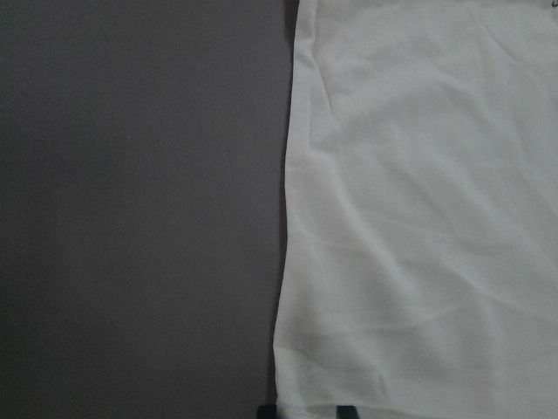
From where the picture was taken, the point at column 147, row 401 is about sixteen centimetres away.
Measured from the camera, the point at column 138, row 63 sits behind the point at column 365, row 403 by three centimetres.
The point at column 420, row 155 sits nineteen centimetres from the camera.
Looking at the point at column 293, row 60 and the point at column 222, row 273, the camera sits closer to the point at column 222, row 273.
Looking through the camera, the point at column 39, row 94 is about eighteen centimetres away.
